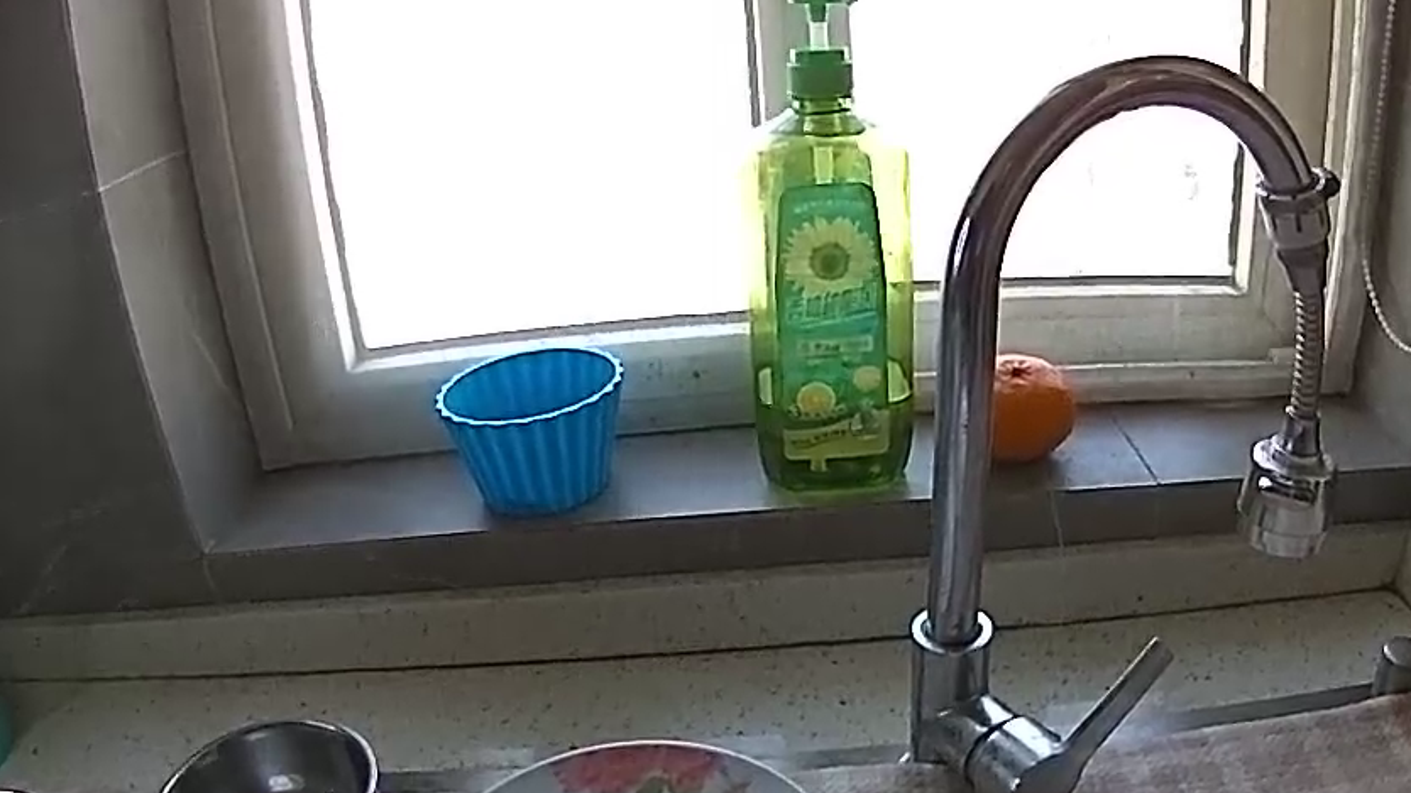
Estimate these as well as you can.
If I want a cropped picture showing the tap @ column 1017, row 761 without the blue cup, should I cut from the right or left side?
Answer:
Left
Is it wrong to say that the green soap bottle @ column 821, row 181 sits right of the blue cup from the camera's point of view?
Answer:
No
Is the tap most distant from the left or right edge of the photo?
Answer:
Left
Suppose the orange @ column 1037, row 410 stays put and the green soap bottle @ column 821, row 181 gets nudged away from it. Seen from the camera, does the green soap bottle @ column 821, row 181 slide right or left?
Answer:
Left
